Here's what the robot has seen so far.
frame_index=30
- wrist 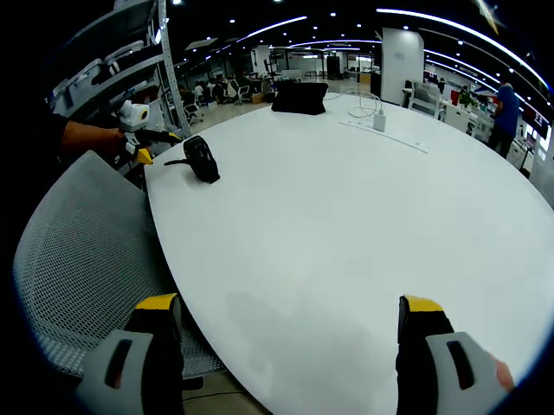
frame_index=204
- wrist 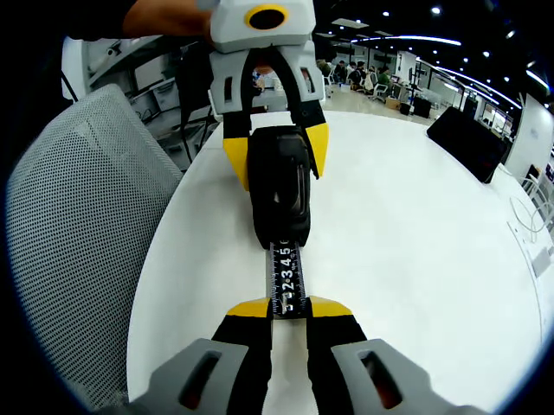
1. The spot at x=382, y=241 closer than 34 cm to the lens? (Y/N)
Y
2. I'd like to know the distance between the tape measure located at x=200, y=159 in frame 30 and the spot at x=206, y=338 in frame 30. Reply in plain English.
roughly 30.6 cm
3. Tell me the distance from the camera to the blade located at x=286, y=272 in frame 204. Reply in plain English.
It's roughly 13.0 cm from the lens.
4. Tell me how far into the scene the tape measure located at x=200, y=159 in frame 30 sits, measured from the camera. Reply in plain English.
About 32.4 cm from the camera.
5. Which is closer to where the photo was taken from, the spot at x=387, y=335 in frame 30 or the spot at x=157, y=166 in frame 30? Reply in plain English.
I'd say the spot at x=387, y=335 in frame 30.
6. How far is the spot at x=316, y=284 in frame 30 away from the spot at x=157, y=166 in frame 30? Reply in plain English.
About 58.0 cm.
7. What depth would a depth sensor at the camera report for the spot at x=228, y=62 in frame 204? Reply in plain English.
Close to 10.9 cm.
